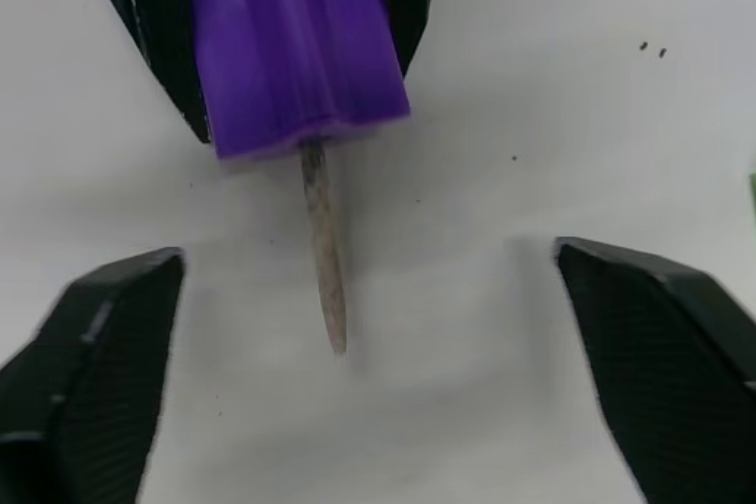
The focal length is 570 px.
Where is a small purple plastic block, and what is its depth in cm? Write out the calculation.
Position in the image: (297, 63)
Edge pixels: (197, 65), (386, 18)
Size in the image = √((386 − 197)² + (65 − 18)²) = 195 px
Physical size ≈ 3.2 cm
Depth = focal length × physical size / size in the image = 570 × 3.2 / 195 = 9.4 cm
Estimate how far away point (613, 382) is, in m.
0.086
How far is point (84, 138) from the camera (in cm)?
10.7
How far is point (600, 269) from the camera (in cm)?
8.9
